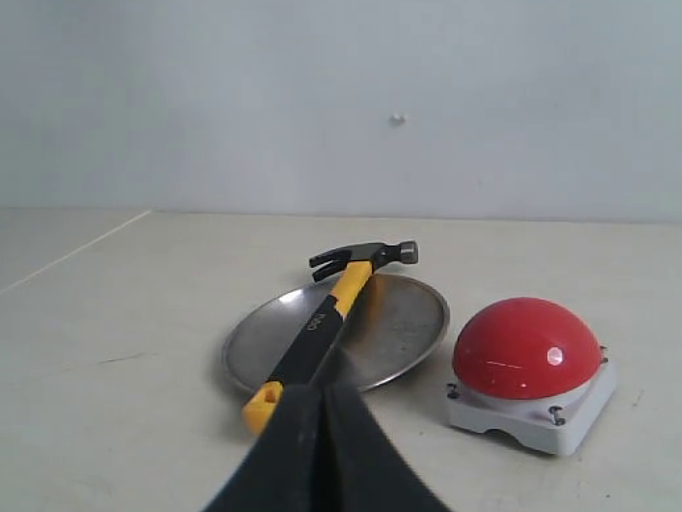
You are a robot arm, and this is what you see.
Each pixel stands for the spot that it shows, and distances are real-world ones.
distance the spot at (157, 363) to the spot at (475, 32) = 45.3 cm
viewer distance to the spot at (277, 289) = 70.4 cm
estimated depth of the spot at (157, 363) = 61.6 cm
depth at the spot at (475, 32) = 66.2 cm
the spot at (308, 24) depth estimate = 76.1 cm
closest between the spot at (301, 243) and the spot at (680, 58) = the spot at (680, 58)
camera-to-spot at (429, 264) distance = 68.2 cm
